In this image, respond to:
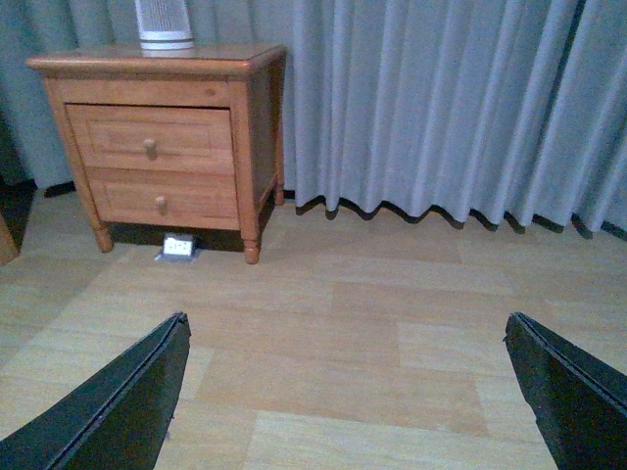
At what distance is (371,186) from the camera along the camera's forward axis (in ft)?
3.80

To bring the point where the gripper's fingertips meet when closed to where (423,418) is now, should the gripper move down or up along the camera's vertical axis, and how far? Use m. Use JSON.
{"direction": "down", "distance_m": 0.289}

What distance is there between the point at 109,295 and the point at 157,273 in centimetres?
12.3

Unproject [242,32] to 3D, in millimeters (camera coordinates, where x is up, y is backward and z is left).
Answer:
(543, -1015, 187)

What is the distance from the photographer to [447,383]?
0.74 meters

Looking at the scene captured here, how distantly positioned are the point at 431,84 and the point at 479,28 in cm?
16.3

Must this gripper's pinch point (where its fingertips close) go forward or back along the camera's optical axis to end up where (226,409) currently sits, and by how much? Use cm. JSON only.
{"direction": "forward", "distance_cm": 58.1}

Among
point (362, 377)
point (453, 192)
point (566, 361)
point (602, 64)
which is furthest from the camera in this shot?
point (453, 192)

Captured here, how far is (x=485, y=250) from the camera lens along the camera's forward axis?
1123mm

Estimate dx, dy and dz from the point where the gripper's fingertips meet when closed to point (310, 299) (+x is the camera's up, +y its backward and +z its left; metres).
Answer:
(-0.121, -0.846, 0.017)

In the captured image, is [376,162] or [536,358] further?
[376,162]

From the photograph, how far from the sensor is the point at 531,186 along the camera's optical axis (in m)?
1.10

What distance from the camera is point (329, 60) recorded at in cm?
101.3

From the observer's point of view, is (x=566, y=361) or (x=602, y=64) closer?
(x=566, y=361)

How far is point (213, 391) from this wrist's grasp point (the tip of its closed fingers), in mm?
694

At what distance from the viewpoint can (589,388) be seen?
74 mm

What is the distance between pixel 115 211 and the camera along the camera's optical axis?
96.9 cm

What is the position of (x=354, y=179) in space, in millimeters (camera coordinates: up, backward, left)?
(181, -1180, -122)

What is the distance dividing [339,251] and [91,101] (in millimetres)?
701

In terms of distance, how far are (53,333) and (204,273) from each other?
35.0 cm

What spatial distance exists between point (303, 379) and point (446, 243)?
63.2 cm

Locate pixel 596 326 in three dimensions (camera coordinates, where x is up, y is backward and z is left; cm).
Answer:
(-19.5, -86.7, -63.4)

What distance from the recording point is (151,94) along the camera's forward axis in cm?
81.1

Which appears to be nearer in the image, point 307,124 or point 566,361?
point 566,361

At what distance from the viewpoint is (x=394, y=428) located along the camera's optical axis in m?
0.66

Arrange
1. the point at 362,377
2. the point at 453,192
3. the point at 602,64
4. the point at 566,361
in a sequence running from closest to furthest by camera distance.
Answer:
the point at 566,361
the point at 362,377
the point at 602,64
the point at 453,192

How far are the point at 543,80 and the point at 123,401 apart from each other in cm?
113.0
